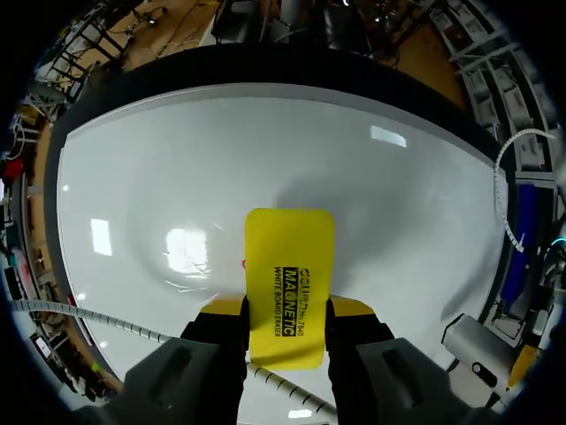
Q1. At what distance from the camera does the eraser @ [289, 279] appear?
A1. 91 mm

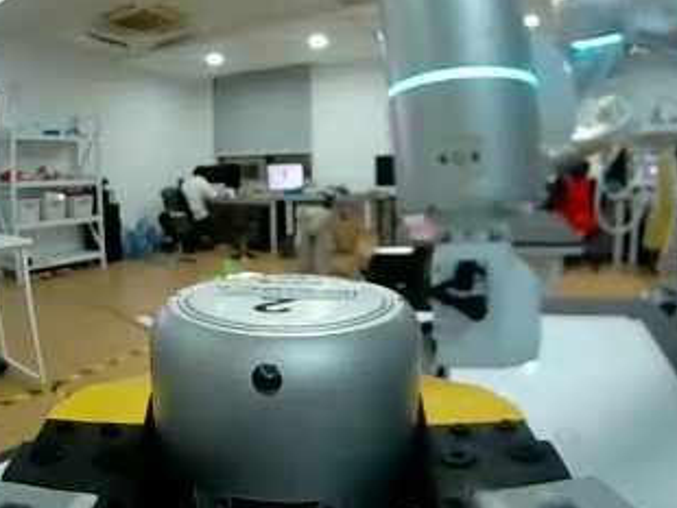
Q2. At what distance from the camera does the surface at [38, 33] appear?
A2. 3661 mm

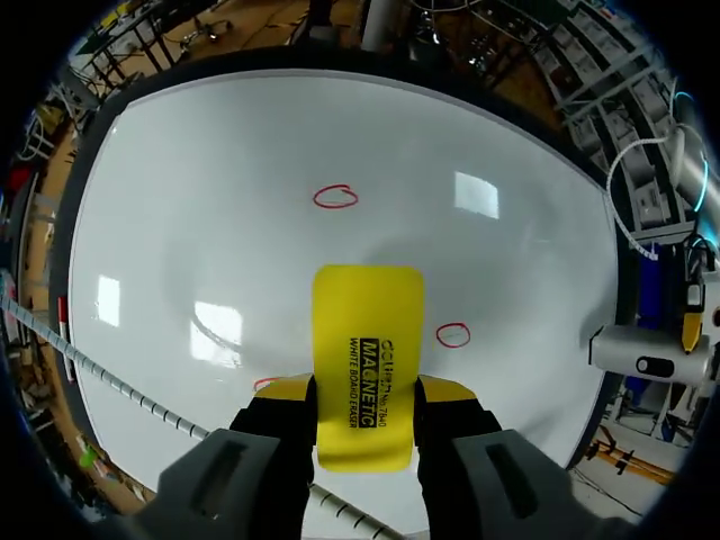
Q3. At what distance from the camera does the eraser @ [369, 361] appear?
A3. 92 mm

